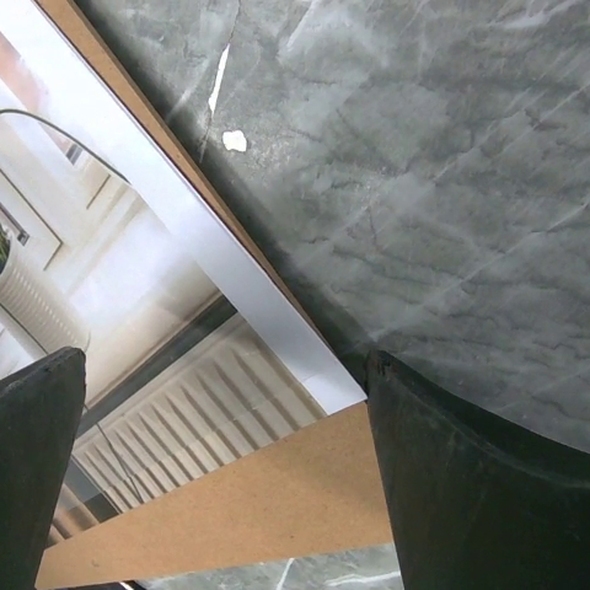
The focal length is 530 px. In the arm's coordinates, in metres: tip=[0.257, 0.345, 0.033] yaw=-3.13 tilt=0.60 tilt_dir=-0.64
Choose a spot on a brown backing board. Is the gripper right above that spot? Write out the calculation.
Brown backing board: pixel (293, 503)
Spot straight below the gripper: (243, 338)
Gap right in the picture: about 0.019 m
Gap up in the picture: about -0.062 m
Picture right, in the arm's axes = (cos(yaw), sin(yaw)) = (cos(-3.13), sin(-3.13)) = (-1.000, -0.012)
Picture up, in the arm's axes = (-sin(yaw), cos(yaw)) = (0.012, -1.000)
Move = gap right * picture right + gap up * picture up = 0.019 * (-1.000, -0.012) + (-0.062) * (0.012, -1.000) = (-0.020, 0.062) m
Goal = tip + move = (0.257, 0.345) + (-0.020, 0.062) = (0.237, 0.407) m
Length of the move = sqrt((-0.020)^2 + 0.062^2) = 0.065 m
Lined up (within 0.02 m)? 0.065 >= 0.02, so no
